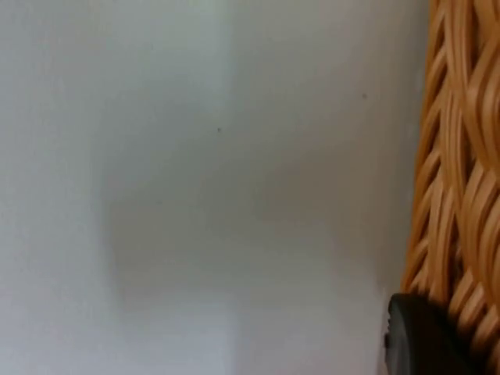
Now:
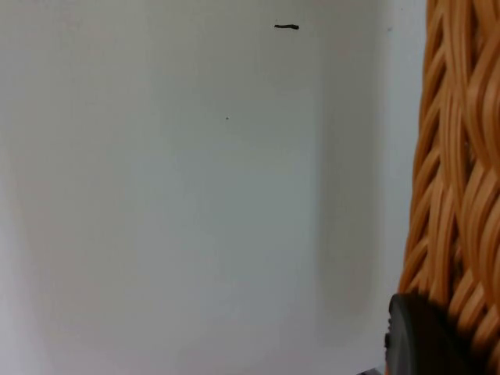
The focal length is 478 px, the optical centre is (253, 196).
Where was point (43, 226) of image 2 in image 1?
out of view
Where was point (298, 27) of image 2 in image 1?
out of view
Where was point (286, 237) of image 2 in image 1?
out of view
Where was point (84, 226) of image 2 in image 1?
out of view
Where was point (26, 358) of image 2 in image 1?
out of view
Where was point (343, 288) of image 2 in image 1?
out of view
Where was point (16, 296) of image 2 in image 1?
out of view
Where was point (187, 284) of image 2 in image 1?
out of view
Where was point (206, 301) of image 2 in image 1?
out of view
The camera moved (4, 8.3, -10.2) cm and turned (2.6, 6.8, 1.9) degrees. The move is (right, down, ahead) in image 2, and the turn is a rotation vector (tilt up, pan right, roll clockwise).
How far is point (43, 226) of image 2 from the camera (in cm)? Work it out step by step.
In image 1: out of view, so can't triangulate
Depth by eye ≈ 22.9 cm
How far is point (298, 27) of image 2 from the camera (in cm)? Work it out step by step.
In image 1: out of view, so can't triangulate
Depth by eye ≈ 25.9 cm
